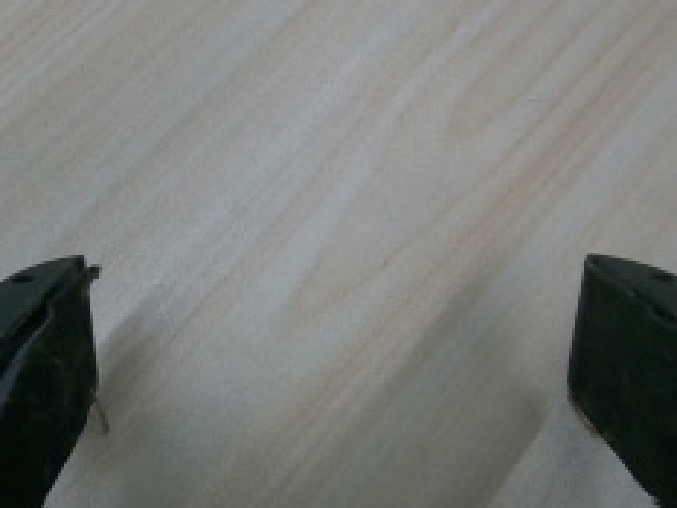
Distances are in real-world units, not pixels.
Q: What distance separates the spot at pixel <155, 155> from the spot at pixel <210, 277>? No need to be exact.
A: A string stretched from the spot at pixel <155, 155> to the spot at pixel <210, 277> would measure 3 cm.
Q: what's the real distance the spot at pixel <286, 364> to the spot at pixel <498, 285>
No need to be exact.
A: The spot at pixel <286, 364> and the spot at pixel <498, 285> sit about 4 cm from each other.
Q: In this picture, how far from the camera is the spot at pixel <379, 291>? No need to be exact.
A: The spot at pixel <379, 291> appears at a camera distance of 12 cm.
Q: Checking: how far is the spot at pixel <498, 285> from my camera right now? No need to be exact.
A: The estimated depth of the spot at pixel <498, 285> from the camera is 12 cm.
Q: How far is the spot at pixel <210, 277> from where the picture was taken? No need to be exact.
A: The camera sees the spot at pixel <210, 277> at a depth of 12 cm.
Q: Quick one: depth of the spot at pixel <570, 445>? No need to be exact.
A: The camera sees the spot at pixel <570, 445> at a depth of 12 cm.
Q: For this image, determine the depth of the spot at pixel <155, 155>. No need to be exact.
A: The spot at pixel <155, 155> has a depth from the camera of 12 cm.
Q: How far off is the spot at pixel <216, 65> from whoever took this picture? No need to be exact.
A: From the viewpoint of this photo, the spot at pixel <216, 65> is 13 cm away.
